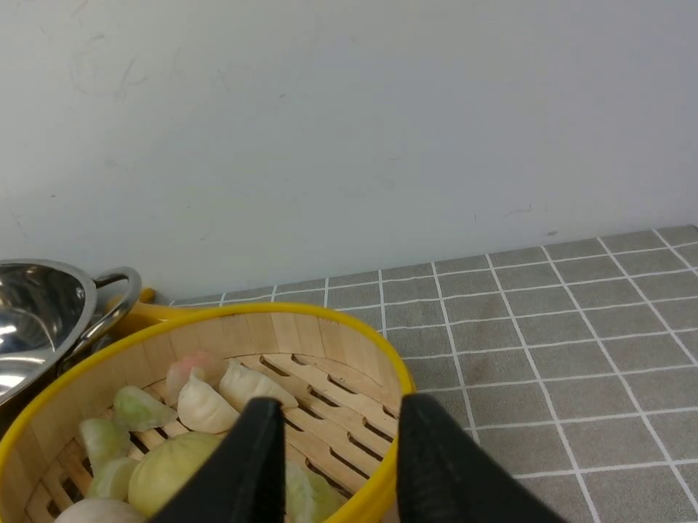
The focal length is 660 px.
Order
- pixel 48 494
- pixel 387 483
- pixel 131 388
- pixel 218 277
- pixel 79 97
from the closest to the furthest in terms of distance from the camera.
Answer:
pixel 387 483 → pixel 48 494 → pixel 131 388 → pixel 79 97 → pixel 218 277

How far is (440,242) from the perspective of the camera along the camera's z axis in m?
0.587

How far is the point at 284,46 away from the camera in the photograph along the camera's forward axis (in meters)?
0.509

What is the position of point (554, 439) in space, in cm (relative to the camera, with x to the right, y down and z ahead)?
(11.4, 9.9, 37.3)

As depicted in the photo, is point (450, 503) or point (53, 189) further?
point (53, 189)

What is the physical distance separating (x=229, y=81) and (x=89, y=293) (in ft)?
0.647

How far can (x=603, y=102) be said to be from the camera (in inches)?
20.90

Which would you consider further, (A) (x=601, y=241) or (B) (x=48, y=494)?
(A) (x=601, y=241)

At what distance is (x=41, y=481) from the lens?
1.133 feet

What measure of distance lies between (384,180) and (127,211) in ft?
0.732

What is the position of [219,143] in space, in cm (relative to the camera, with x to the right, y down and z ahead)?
(-10.6, -9.7, 54.0)

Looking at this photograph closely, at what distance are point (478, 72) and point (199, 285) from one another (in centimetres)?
30.1

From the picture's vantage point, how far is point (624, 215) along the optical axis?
58.0 centimetres

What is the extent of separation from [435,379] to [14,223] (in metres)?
0.390

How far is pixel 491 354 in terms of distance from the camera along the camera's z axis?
450 mm

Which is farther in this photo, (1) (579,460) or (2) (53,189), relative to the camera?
(2) (53,189)

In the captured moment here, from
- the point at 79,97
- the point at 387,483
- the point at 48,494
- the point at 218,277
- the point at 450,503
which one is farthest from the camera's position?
the point at 218,277

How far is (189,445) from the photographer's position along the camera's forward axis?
0.325 m

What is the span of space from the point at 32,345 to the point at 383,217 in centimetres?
31.4

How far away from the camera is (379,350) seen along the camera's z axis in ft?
1.208

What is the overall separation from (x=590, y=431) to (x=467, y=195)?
246 millimetres

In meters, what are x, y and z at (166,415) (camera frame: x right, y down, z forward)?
(-0.111, 0.094, 0.397)

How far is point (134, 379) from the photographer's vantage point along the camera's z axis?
41.1cm
